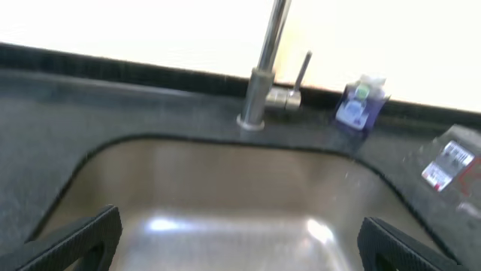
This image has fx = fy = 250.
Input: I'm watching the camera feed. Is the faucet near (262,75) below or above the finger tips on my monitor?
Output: above
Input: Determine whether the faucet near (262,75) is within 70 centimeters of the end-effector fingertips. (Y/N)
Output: Y
